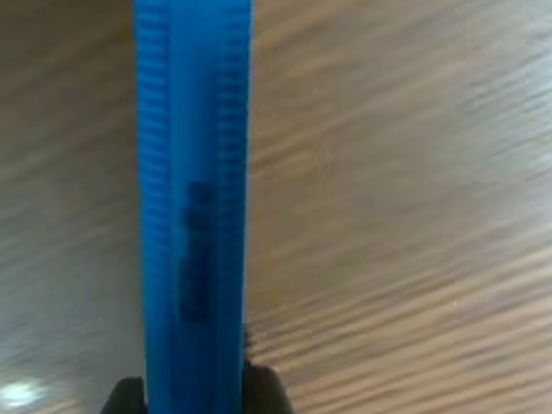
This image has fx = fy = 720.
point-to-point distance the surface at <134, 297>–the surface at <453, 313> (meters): 0.04
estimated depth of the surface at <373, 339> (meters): 0.10
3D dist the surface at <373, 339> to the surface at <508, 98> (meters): 0.04
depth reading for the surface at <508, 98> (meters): 0.08
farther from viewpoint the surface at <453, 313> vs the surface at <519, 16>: surface at <453, 313>
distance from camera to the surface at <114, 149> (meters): 0.08
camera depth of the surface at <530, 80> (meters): 0.08
